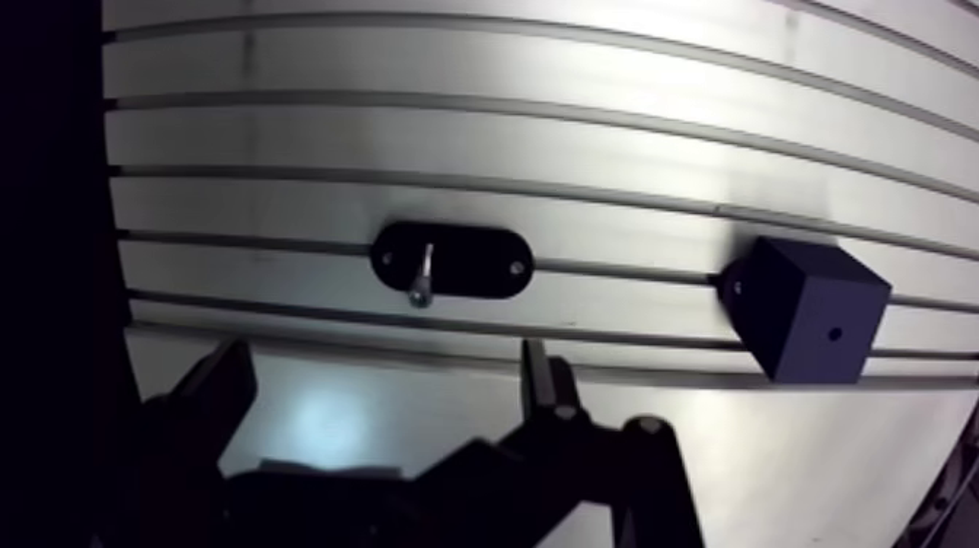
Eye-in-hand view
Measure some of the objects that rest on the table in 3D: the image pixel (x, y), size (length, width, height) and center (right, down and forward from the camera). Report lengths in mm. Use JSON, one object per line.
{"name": "dark blue box", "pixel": [807, 312], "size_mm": [95, 78, 67], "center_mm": [208, 19, 331]}

